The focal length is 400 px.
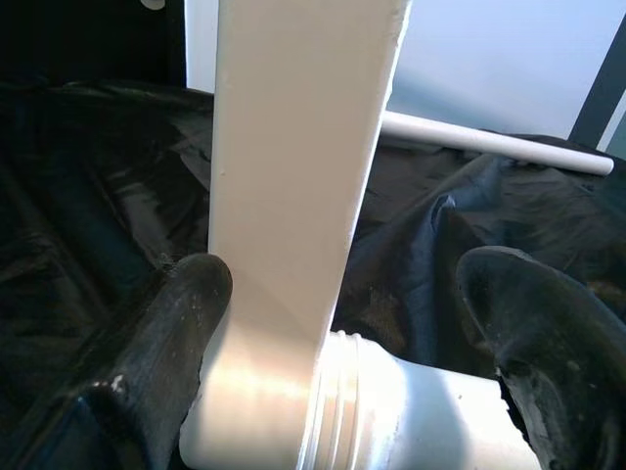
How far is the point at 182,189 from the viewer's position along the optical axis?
13.87 inches

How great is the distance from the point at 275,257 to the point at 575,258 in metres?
0.301

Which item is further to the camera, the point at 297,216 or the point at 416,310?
the point at 416,310

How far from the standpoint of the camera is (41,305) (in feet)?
0.632

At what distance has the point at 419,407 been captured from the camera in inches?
4.62

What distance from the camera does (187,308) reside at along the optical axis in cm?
7.3

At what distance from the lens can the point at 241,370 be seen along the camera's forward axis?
0.110 m

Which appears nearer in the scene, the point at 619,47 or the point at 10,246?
the point at 10,246

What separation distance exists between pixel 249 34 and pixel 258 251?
0.170ft

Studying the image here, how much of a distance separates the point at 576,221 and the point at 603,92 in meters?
0.575

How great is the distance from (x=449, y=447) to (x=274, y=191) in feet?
0.292

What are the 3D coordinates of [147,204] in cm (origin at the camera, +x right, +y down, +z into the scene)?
(-13.3, -2.1, 31.6)

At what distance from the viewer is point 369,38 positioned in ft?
0.284

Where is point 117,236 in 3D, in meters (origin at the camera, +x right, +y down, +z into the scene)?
(-0.131, 0.004, 0.266)

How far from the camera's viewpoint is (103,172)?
357 mm

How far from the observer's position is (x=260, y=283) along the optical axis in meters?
0.107

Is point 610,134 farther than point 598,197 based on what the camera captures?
Yes

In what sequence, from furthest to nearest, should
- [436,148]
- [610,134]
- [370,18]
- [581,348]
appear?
[610,134] > [436,148] > [370,18] > [581,348]

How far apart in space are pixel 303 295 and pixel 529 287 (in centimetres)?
5.5

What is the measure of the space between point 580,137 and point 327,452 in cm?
91.7

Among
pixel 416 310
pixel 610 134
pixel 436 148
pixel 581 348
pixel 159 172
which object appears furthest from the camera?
pixel 610 134

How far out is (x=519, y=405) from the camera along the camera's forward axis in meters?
0.077

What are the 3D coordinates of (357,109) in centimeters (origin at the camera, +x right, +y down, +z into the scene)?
(1.0, -2.8, 9.3)
